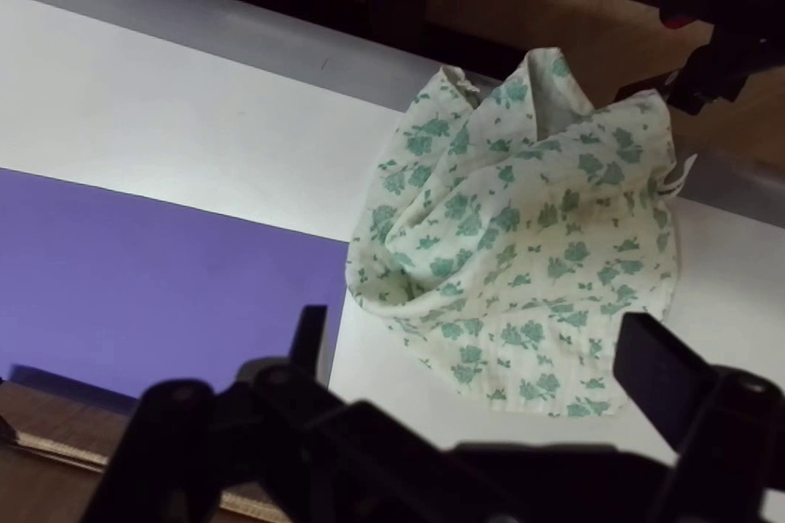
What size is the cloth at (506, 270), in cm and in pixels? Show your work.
Real size ≈ 20.0 cm
Opposite edges: (455, 389), (584, 95)
Apparent size = √((584 - 455)² + (389 - 95)²) = 321 px
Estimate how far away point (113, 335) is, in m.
0.36
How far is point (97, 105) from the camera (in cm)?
33.2
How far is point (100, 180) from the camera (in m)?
0.34
